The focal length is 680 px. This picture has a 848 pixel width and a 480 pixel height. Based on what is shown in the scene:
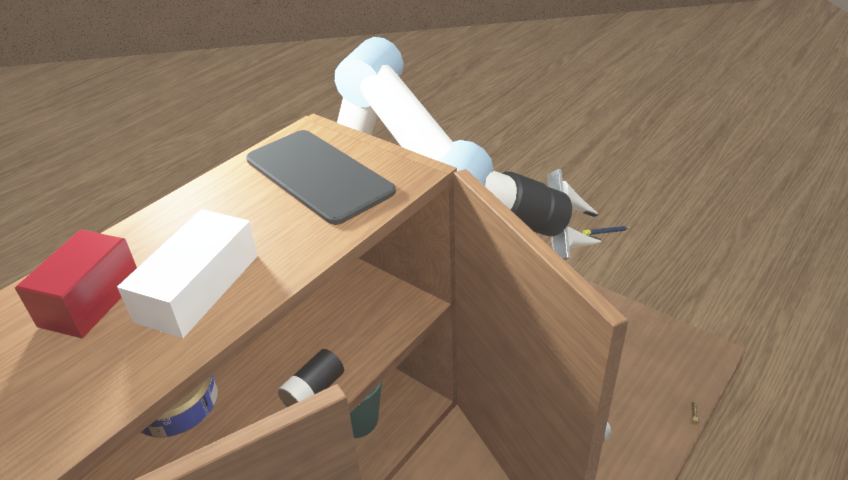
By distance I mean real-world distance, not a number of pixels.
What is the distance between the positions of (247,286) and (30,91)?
3430 millimetres

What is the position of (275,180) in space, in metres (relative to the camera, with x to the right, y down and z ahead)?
(-0.143, -0.057, 0.658)

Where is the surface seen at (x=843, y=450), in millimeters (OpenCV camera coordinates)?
(1009, 507, 1646)

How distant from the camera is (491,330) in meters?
0.712

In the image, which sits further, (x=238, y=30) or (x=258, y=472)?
(x=238, y=30)

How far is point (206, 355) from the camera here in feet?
1.622

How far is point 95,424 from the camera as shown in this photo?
451 mm

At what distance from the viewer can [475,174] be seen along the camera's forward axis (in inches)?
29.33

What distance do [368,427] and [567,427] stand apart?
0.301m

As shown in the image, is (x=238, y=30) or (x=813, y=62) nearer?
(x=813, y=62)

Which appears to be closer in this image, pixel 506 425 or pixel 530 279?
pixel 530 279

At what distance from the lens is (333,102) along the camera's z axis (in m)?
3.150

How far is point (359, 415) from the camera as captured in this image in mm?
810

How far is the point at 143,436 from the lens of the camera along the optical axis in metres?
0.653

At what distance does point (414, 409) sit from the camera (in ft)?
2.884

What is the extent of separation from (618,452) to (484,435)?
164 mm

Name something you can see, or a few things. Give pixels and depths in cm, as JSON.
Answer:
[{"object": "phone", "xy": [321, 176], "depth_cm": 65.7}, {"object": "block", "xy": [77, 283], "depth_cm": 49.7}]

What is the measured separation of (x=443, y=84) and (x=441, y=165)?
2.656m
